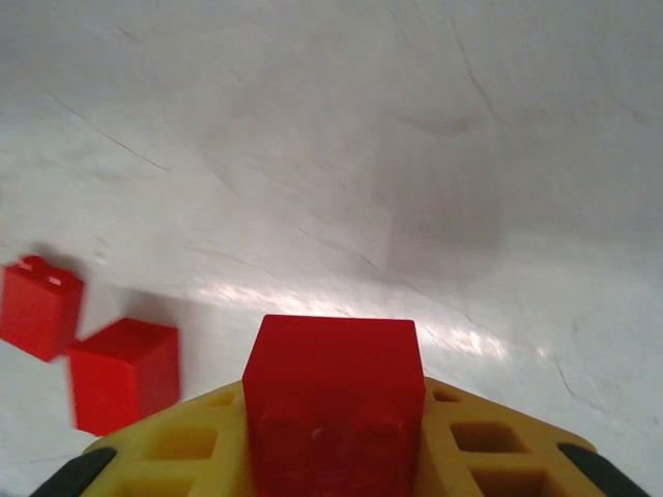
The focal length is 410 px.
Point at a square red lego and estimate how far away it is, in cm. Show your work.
Pixel: (42, 294)
Edge pixels: (32, 354), (46, 262)
Span in pixels = sqrt((46 - 32)^2 + (354 - 262)^2) = 93 px
True span: about 4.4 cm
Depth = focal length * true span / span in pixels = 410 * 4.4 / 93 = 19.4 cm
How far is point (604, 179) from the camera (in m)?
0.127
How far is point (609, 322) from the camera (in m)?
0.137
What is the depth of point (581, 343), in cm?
14.1
